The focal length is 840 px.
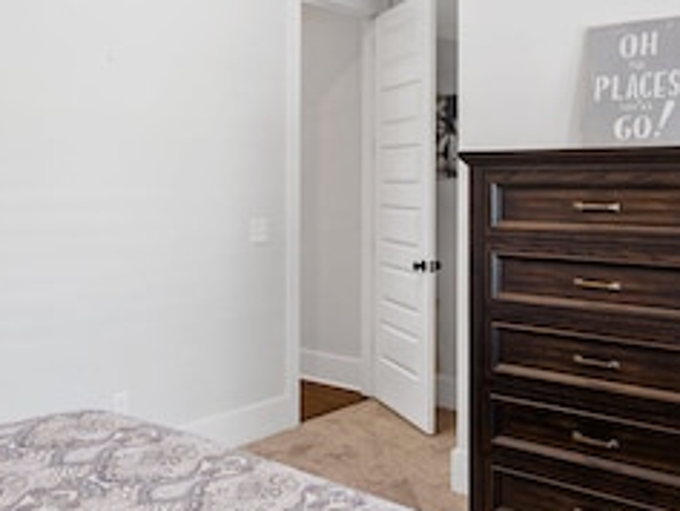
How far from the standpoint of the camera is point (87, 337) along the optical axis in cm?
322

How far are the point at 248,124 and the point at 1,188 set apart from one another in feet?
4.31

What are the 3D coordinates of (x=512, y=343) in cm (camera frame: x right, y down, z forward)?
(54, 27, 283)

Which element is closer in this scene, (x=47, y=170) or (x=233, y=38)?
(x=47, y=170)

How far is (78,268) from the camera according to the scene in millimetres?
3159

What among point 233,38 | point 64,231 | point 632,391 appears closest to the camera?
point 632,391

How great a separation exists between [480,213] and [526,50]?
31.0 inches

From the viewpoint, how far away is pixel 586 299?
8.73 feet

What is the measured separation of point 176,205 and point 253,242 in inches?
20.8

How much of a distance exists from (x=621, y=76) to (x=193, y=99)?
1.72 meters

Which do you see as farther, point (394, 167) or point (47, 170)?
point (394, 167)

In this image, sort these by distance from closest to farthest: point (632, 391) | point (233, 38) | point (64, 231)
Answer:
1. point (632, 391)
2. point (64, 231)
3. point (233, 38)

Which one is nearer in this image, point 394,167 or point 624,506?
point 624,506

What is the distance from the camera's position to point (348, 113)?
5103mm

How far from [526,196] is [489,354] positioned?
1.77 feet

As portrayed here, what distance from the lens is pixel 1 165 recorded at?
286 centimetres

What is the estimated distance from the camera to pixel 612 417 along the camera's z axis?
2.66 meters

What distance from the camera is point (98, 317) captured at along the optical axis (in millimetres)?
3262

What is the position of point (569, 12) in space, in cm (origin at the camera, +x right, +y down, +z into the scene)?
(83, -90, 311)

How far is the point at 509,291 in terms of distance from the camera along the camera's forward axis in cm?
281

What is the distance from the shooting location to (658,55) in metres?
2.89

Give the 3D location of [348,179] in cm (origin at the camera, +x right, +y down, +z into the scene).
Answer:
(4, -48, 516)

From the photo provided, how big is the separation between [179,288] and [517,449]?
1.54 m
